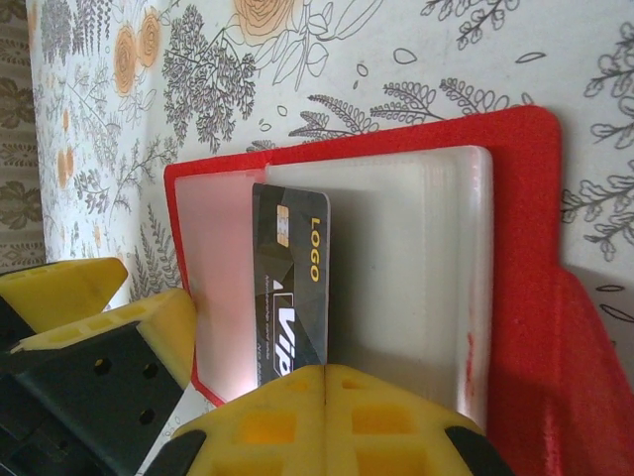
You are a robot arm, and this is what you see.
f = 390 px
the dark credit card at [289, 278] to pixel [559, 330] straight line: 6.4 cm.
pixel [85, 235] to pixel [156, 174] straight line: 17.5 cm.
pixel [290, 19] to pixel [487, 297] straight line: 10.1 cm.
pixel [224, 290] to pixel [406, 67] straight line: 10.6 cm.
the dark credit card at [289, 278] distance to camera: 10.7 cm.
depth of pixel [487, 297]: 7.9 cm.
